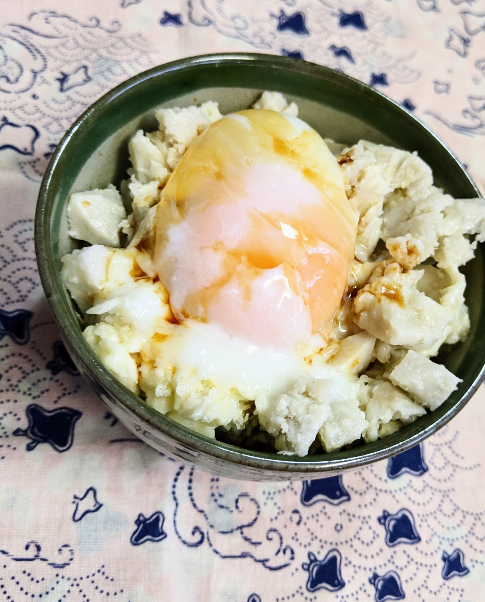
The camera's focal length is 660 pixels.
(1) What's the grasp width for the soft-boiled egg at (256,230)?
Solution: 4.6 cm
